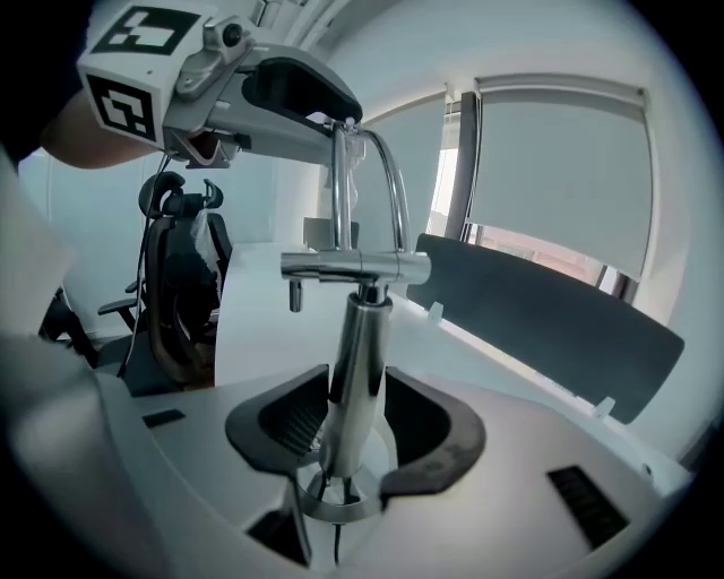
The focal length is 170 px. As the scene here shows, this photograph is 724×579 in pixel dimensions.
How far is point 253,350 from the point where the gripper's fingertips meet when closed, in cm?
28.8

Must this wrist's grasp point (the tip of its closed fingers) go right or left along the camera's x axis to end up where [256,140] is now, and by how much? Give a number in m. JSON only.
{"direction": "left", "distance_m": 0.063}

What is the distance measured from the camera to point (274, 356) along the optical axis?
29.3 cm

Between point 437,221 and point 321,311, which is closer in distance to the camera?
point 321,311

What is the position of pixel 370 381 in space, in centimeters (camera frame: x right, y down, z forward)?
(0.5, 5.2, 8.7)

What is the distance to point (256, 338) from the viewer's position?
325 mm

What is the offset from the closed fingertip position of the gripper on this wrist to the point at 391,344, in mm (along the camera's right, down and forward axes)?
(79, 87, 292)

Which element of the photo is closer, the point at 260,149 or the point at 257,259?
the point at 260,149

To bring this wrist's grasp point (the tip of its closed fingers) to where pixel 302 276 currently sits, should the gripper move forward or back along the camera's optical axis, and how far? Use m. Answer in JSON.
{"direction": "back", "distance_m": 0.039}

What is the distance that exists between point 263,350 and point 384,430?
26.1cm

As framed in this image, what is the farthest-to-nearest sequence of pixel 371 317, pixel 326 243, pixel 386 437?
pixel 326 243 → pixel 386 437 → pixel 371 317

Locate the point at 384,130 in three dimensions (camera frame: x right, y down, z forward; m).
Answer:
(0.125, -0.887, 0.769)

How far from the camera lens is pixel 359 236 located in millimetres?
1045

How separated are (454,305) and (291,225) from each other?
5.059 ft

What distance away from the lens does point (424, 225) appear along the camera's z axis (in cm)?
70.7

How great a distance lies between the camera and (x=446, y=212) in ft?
2.283

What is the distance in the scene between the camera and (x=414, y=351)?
1.255 feet

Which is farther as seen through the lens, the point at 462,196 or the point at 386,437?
the point at 462,196

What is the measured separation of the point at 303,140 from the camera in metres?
0.094

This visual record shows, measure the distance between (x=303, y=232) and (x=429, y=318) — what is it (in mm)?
1231

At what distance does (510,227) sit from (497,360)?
46.7 centimetres

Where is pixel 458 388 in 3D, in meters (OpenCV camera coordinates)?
(0.154, 0.163, 0.228)

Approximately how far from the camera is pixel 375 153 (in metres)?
0.850

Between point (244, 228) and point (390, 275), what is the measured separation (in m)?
1.686

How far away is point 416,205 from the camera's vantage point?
718 mm

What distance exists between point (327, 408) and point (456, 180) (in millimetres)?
877

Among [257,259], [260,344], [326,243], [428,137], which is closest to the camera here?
[260,344]
